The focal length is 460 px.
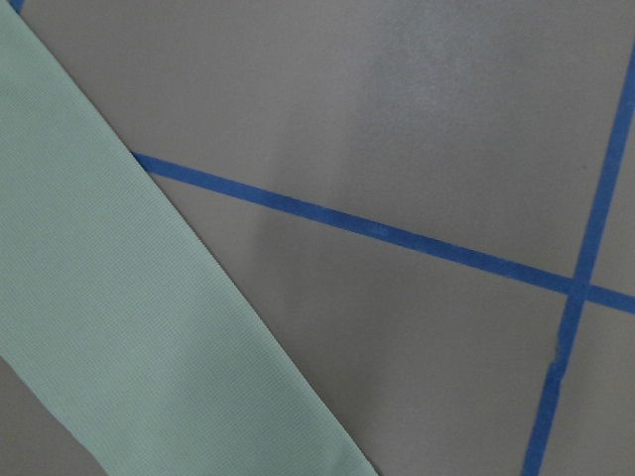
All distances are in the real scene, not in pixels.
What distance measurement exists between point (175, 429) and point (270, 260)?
118mm

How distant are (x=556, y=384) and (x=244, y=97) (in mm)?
256

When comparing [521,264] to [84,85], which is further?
[84,85]

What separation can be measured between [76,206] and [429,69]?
0.786 feet

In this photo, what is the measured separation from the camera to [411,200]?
0.280 m

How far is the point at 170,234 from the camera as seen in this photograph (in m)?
0.287

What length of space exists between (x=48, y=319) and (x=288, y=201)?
0.169 m

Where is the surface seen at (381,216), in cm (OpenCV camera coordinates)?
(3.8, -1.2, 28.0)

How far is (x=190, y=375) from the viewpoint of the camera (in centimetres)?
28.0

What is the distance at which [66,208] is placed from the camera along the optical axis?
29.5 centimetres

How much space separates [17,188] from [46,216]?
0.028m

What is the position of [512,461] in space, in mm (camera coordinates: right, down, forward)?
(112, 130, 264)

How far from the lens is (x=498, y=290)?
0.893 ft

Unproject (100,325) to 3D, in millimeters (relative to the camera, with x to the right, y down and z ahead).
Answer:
(-136, 56, 287)

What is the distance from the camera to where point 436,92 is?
284 mm

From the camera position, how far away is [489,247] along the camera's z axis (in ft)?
0.900

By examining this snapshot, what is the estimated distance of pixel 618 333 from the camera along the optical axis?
265 millimetres

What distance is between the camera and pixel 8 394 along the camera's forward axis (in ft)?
0.942

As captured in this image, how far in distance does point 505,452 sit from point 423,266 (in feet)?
0.383

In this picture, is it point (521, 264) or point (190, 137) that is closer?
point (521, 264)
